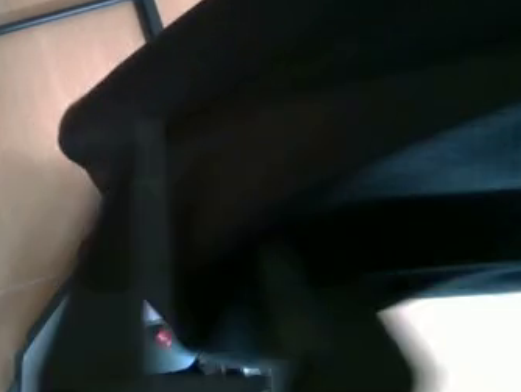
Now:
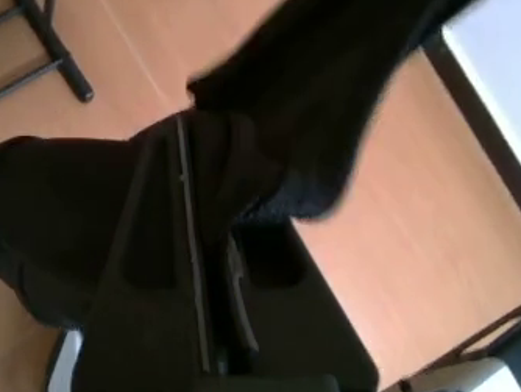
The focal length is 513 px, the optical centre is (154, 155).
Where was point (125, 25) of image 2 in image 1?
out of view
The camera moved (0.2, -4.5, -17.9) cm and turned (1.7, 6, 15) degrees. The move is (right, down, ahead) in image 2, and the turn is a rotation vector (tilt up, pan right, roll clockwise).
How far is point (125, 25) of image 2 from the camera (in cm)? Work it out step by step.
Same point in image 1: out of view, so can't triangulate
Estimated depth: about 136.0 cm
